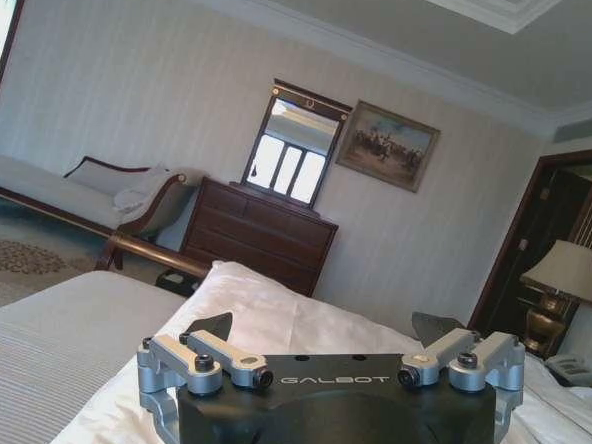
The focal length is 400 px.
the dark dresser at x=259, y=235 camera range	3226 mm
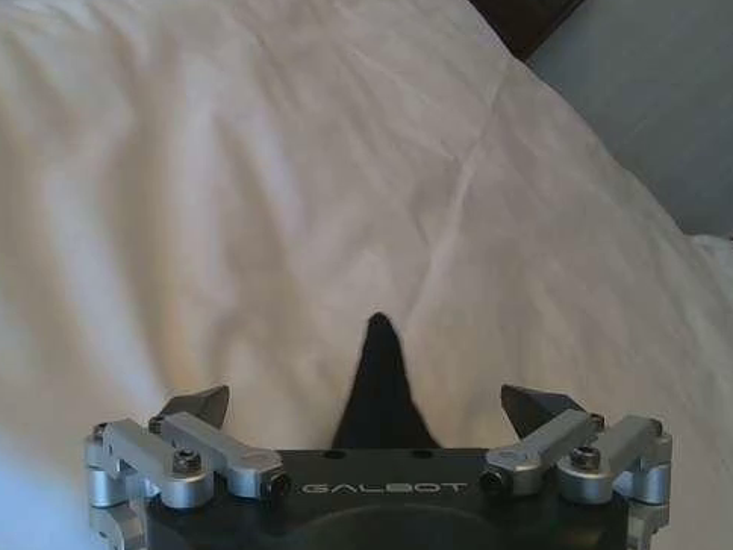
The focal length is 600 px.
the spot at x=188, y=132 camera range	325 mm
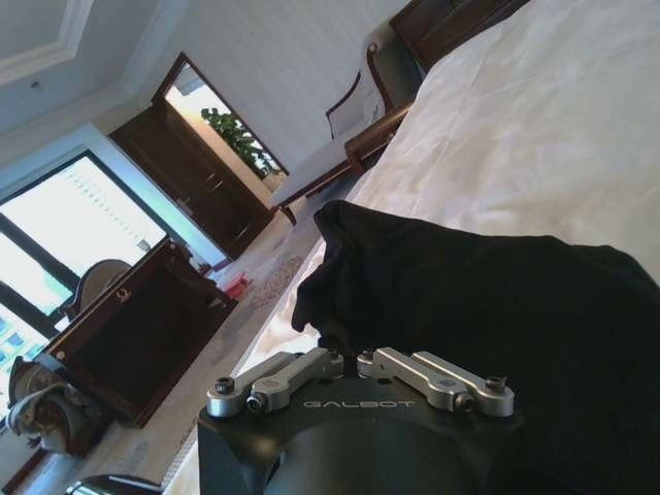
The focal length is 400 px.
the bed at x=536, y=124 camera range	539 mm
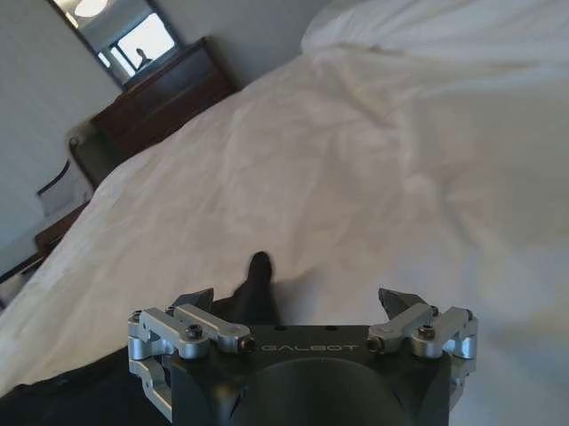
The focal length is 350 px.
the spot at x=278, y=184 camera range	506 mm
